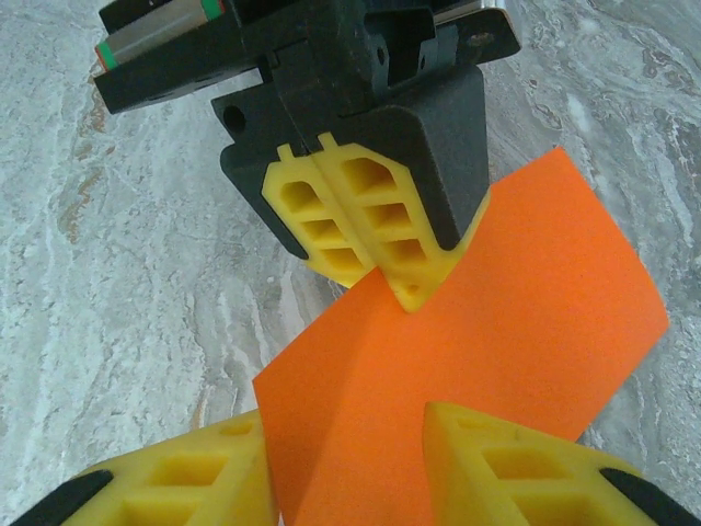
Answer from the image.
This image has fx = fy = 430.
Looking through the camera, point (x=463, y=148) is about 0.099 m away.
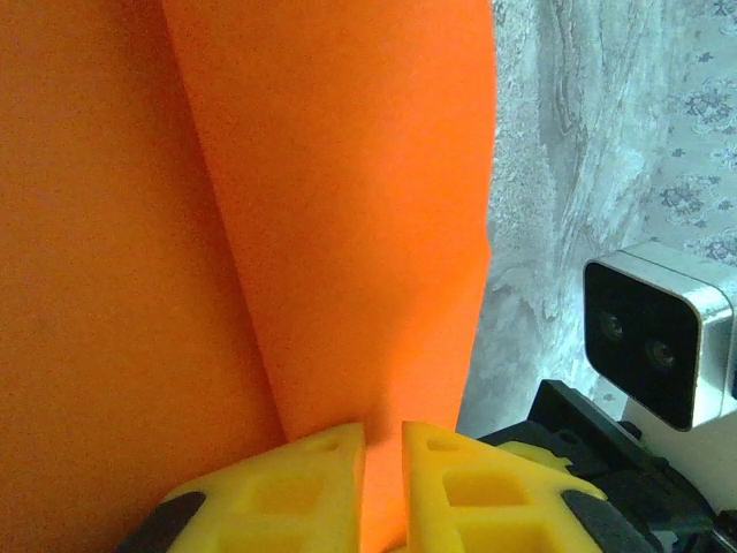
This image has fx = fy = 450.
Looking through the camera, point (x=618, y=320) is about 0.132 m away.
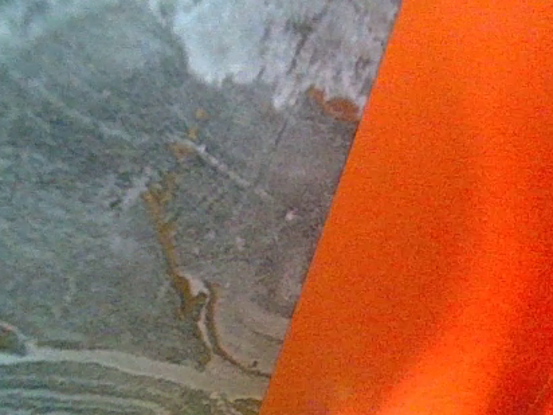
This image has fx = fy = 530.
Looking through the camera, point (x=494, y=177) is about 0.072 m away.
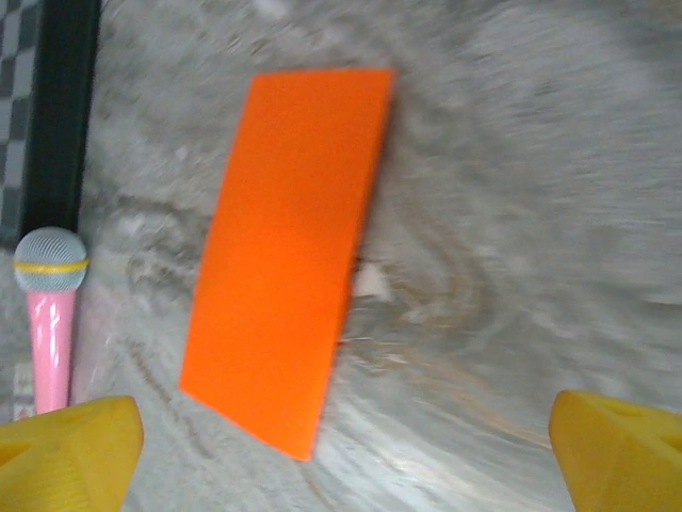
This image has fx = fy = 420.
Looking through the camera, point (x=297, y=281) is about 0.216 m away.
